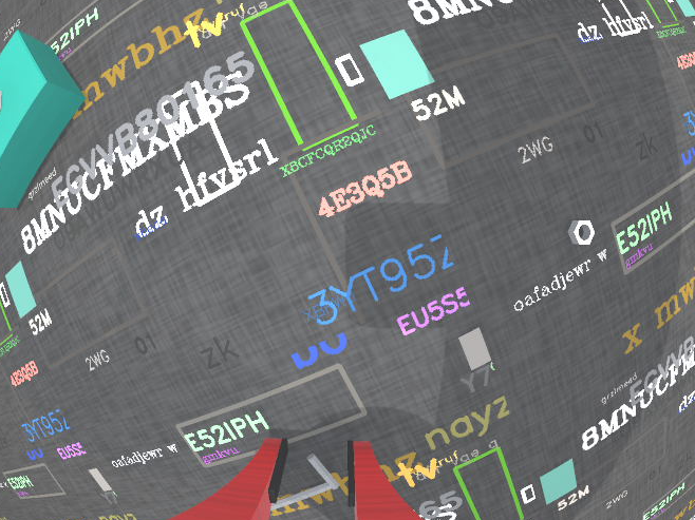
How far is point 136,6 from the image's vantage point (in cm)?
11.9

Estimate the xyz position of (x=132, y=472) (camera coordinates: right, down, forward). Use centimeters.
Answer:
(-11.3, 11.1, 14.2)

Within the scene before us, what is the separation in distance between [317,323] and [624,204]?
5.62 inches

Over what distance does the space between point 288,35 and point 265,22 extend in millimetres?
12

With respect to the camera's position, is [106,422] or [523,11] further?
[106,422]

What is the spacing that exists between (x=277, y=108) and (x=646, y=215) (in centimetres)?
16.9

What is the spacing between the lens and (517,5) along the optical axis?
0.384 ft

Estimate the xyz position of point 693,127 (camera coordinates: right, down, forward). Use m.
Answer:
(0.186, -0.072, 0.119)

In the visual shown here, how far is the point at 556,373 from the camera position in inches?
5.22

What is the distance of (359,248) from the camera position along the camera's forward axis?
12.9cm

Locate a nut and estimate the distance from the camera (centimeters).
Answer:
[586, 232], 12.4 centimeters

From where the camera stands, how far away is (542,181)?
0.125 metres

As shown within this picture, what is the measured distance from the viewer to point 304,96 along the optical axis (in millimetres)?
123

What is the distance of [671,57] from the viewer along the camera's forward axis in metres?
0.116

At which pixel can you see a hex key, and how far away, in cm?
(312, 490), 13.6 cm

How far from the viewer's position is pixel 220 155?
12.6cm

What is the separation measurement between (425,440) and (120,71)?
210 mm

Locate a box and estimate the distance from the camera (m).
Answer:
(19, 121), 0.097 m
